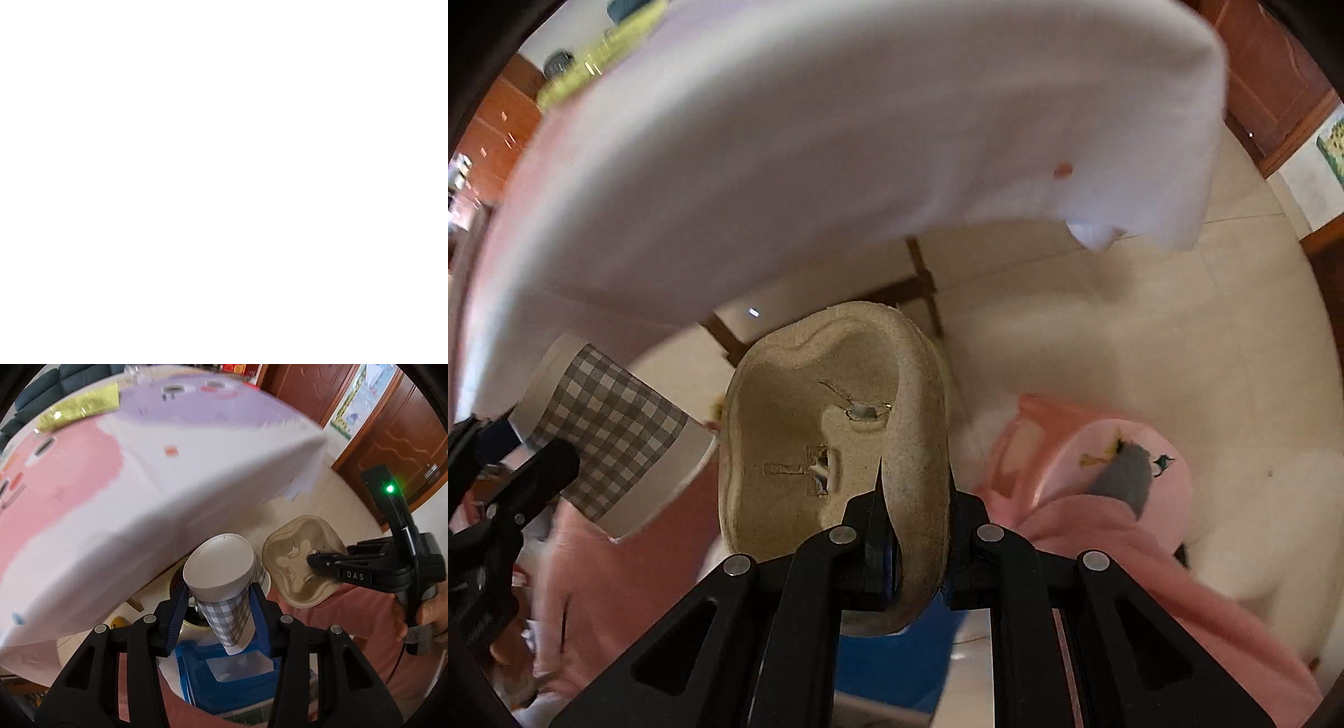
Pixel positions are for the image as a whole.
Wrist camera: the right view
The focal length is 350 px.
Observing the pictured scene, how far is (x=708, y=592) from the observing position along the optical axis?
0.046m

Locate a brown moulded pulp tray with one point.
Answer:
(834, 448)
